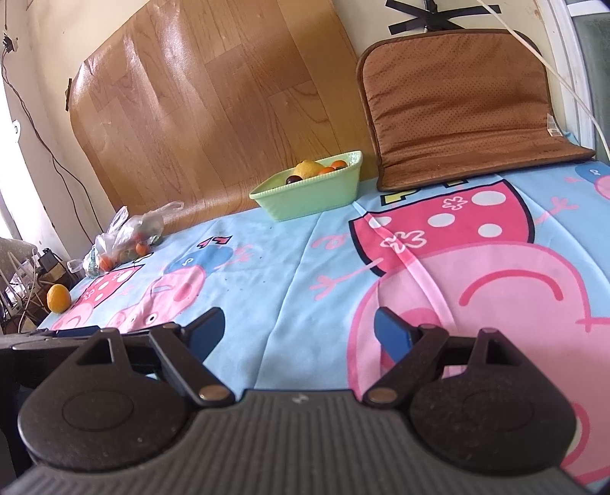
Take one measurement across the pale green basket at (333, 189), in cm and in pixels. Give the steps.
Physical span ≈ 15.1 cm
Opposite edges: (257, 202), (359, 175)
Apparent span = sqrt((359 - 257)^2 + (202 - 175)^2) = 106 px
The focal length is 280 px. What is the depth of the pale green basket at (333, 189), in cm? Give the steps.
Depth = focal length * physical span / apparent span = 280 * 15.1 / 106 = 39.9 cm
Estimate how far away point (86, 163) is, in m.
0.66
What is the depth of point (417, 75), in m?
0.38
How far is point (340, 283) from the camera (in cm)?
23.2
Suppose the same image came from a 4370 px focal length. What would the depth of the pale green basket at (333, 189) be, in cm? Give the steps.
Depth = focal length * physical span / apparent span = 4370 * 15.1 / 106 = 622.5 cm
